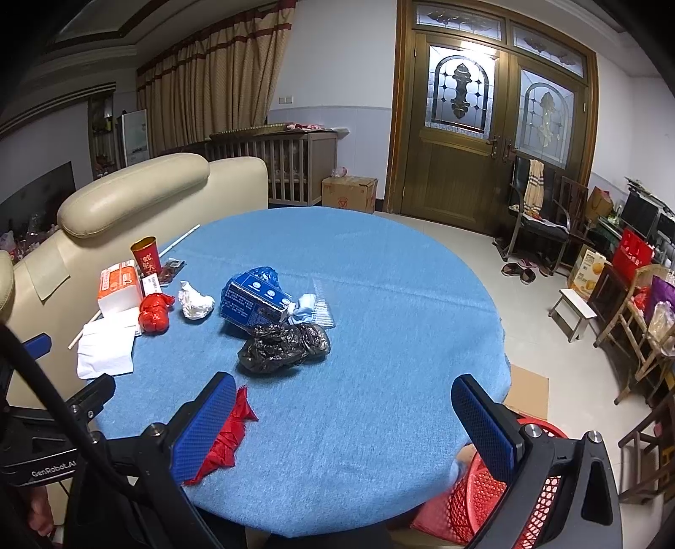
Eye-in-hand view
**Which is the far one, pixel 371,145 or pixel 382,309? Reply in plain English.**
I think pixel 371,145.

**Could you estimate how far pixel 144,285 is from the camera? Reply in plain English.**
0.435 metres or so.

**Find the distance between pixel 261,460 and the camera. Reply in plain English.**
Maybe 0.229 metres.

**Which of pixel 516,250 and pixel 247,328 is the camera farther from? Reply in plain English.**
The farther one is pixel 516,250.

